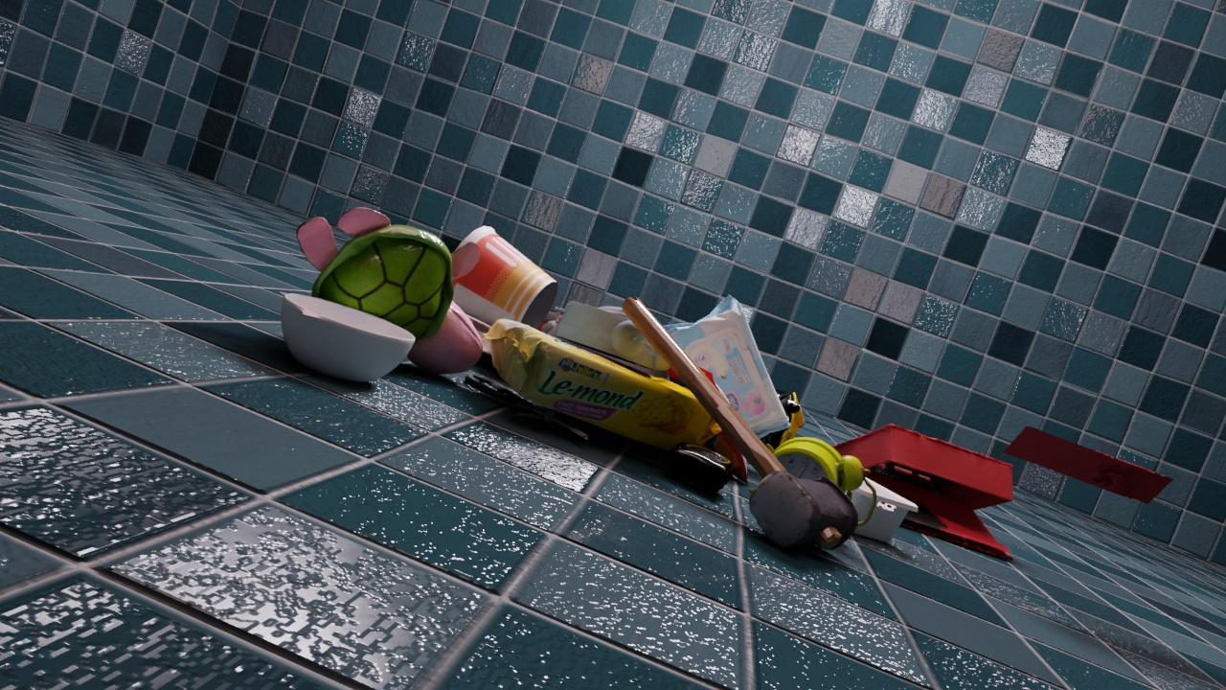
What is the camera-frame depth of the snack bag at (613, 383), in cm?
92.5
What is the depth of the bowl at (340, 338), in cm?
76.4
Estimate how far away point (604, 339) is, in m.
1.076
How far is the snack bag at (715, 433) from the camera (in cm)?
100.8
